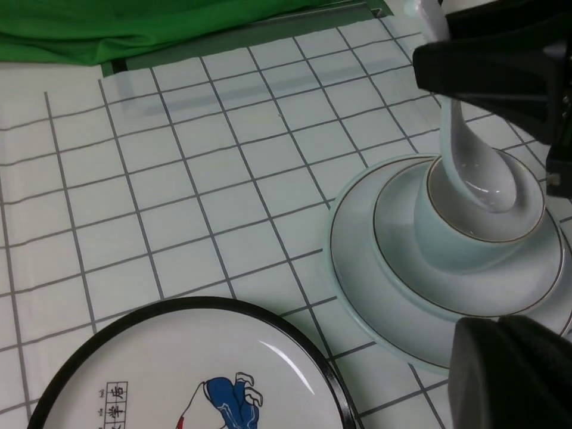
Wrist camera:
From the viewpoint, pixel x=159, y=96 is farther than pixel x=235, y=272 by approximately 9.3 centimeters.
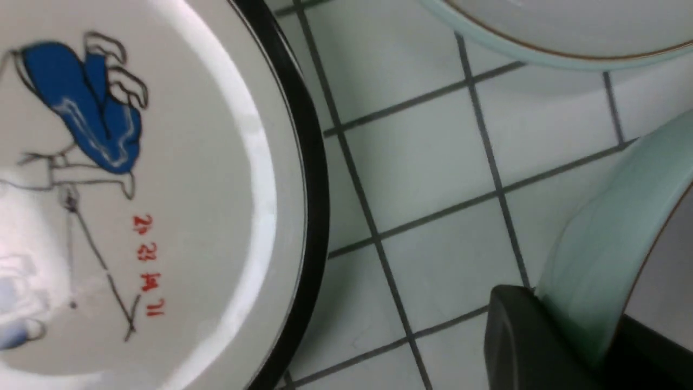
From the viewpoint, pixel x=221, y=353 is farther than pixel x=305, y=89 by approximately 2.4 centimeters.
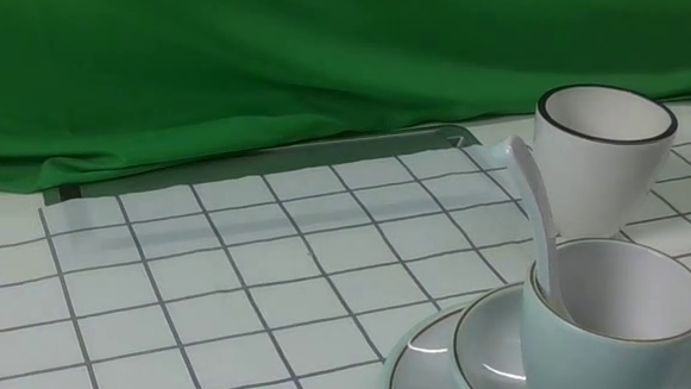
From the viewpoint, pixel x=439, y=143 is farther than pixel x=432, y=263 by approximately 13.0 centimeters.
